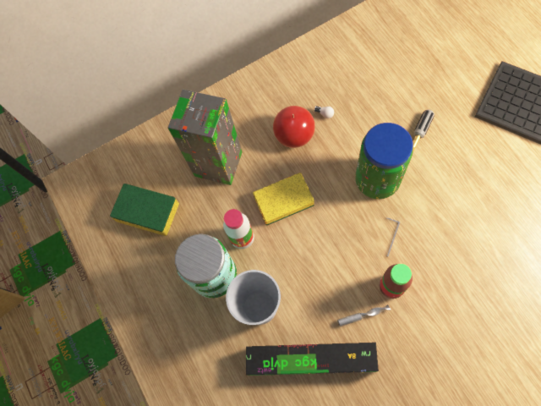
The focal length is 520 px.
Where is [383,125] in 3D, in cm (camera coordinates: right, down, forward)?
(17.9, -12.3, 83.2)

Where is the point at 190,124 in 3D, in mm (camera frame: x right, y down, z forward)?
(-122, -120, 804)

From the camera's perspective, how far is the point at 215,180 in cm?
97.5

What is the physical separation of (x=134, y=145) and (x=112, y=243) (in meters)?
0.197

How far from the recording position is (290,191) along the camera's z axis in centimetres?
93.7

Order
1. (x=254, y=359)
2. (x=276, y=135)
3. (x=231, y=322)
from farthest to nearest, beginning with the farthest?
(x=276, y=135)
(x=231, y=322)
(x=254, y=359)

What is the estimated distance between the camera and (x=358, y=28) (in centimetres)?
107.3

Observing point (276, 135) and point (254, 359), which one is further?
point (276, 135)

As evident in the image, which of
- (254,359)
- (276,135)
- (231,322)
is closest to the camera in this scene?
(254,359)

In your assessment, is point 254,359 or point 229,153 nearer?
point 254,359

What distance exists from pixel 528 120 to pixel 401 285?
16.36 inches

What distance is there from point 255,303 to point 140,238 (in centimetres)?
24.3

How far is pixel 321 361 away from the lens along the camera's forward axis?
2.705 feet

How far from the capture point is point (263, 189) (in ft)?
3.092

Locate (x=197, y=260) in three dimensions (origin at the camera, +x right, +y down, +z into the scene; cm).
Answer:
(-11.1, 8.8, 79.9)

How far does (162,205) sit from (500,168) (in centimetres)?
61.1

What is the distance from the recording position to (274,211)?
927 mm

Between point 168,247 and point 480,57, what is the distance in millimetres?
703

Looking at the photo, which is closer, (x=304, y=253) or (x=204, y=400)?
(x=204, y=400)

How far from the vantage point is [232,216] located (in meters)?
0.836

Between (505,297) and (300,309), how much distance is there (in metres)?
0.341

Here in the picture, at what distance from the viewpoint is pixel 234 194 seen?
970 millimetres

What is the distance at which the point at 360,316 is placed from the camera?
0.866 metres
